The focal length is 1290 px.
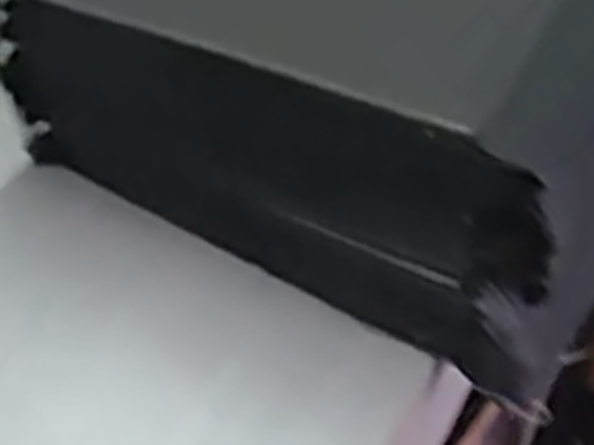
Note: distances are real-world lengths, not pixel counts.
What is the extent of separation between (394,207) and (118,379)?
14.4cm

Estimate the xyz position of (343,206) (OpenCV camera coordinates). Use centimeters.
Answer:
(2.0, -0.7, 55.4)

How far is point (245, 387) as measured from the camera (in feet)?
1.86

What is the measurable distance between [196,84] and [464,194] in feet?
0.40

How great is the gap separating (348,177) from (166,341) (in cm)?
11.6

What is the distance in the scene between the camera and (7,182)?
0.64m

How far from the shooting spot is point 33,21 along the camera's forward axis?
57.3 centimetres

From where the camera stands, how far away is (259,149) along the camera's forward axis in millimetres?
551

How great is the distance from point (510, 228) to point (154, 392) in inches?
6.78

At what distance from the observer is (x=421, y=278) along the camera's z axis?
557mm

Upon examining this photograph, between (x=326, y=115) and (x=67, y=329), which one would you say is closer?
(x=326, y=115)

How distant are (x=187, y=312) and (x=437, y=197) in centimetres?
13.6

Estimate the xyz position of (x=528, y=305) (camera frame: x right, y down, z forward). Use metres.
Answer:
(0.099, 0.036, 0.549)

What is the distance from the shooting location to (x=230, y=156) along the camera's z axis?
55.9 cm

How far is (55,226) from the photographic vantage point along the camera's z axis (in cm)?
61.8

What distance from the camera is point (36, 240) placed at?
60.9 centimetres

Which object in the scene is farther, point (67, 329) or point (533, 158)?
point (67, 329)

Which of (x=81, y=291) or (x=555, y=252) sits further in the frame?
(x=81, y=291)

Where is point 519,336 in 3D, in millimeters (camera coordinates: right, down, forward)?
(97, 50, 559)

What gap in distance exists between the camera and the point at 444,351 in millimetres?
575

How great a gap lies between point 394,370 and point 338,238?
68mm
